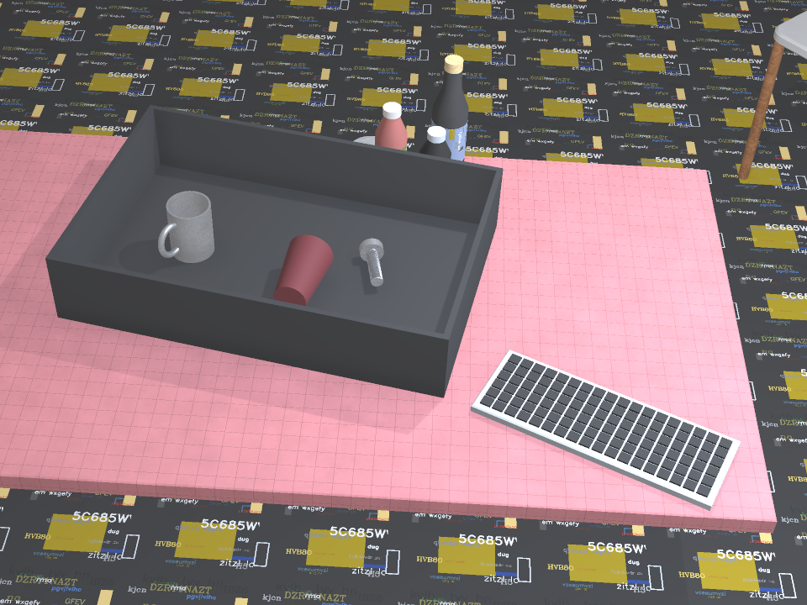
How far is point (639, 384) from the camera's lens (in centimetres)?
189.0

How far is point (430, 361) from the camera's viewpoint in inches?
71.34

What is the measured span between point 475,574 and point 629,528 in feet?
1.13

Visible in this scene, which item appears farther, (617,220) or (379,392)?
(617,220)

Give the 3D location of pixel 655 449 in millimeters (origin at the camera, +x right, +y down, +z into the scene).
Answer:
(348, 204, 1779)

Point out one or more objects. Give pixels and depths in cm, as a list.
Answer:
- bolt (372, 258): 202.2 cm
- keyboard (608, 428): 180.3 cm

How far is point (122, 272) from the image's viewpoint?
72.76 inches

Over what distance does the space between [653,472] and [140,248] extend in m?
0.88

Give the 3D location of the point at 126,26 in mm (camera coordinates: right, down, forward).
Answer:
(-852, -850, 3959)

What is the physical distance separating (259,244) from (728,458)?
2.647 ft

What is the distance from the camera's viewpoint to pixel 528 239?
83.30 inches

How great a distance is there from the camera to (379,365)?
1.84 m

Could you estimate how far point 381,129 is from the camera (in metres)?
2.10

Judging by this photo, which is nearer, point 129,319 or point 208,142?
point 129,319

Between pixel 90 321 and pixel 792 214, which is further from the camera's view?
pixel 792 214

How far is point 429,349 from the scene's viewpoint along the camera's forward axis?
1795 mm

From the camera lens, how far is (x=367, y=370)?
1857 mm

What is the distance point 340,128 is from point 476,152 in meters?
0.39
